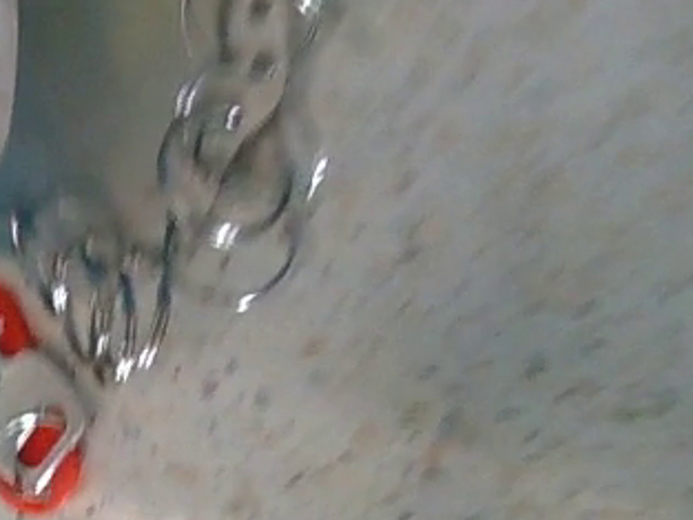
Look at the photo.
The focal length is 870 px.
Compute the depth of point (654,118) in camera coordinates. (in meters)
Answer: Roughly 0.136 meters
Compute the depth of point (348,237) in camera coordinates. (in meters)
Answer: Roughly 0.147 meters
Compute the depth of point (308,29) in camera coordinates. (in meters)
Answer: Roughly 0.147 meters
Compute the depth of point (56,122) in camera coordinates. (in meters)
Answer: Roughly 0.158 meters
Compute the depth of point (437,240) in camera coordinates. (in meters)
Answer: Roughly 0.144 meters
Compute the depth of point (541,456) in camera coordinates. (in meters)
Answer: Roughly 0.141 meters
